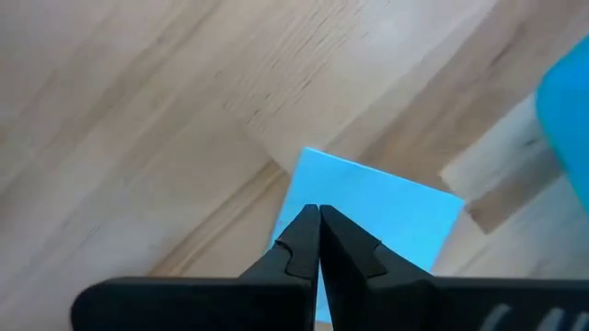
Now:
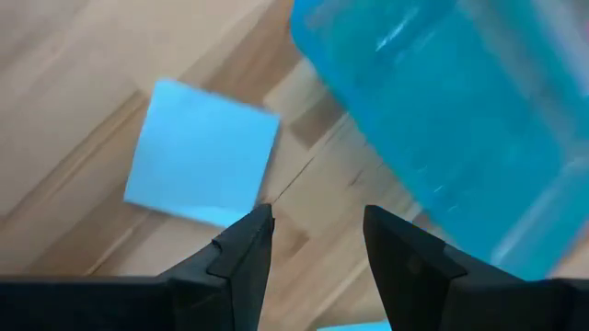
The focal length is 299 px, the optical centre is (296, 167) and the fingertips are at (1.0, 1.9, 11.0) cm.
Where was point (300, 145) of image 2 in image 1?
[478, 227]
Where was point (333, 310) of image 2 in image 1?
out of view
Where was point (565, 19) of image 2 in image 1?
out of view
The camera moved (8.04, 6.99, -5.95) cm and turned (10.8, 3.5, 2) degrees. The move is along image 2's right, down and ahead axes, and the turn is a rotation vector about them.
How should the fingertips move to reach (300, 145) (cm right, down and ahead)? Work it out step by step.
In image 1: (478, 227)
Lens distortion: small
Without the rotation = (478, 227) rotated by (-10.8, -3.5, -2) degrees = (466, 279)
Shift in x = 466 − 300 = 166 px
Pixels from centre = 466 − 296 = 170 px
Depth = (focal length × move right − pixels from centre × move ahead) / shift = (299 × 8.04 − 170 × (-5.95)) / 166 = (2403.96 − (-1011.5)) / 166 = 3415.46 / 166 = 20.6 cm
Right of the camera = (x − centre x) × depth / focal length = (300 − 296) × 20.6 / 299 = 0.3 cm
Down from the camera = (y − centre y) × depth / focal length = (145 − 167) × 20.6 / 299 = -1.5 cm
From the fingertips = (right, down, depth) − fingertips = (0.3, -1.5, 20.6) − (1.0, 1.9, 11.0) = (-0.7, -3.4, 9.6) cm
Between the fingers? no
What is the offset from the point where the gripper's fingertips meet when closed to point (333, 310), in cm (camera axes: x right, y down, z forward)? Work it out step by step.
In image 1: out of view, so can't triangulate
Estimated depth ≈ 21.8 cm
Right of the camera = (x − centre x) × depth / focal length = (333 − 296) × 21.8 / 299 = 2.7 cm
Down from the camera = (y − centre y) × depth / focal length = (310 − 167) × 21.8 / 299 = 10.4 cm
From the fingertips = (right, down, depth) − fingertips = (2.7, 10.4, 21.8) − (1.0, 1.9, 11.0) = (1.7, 8.5, 10.8) cm
Between the fingers? no
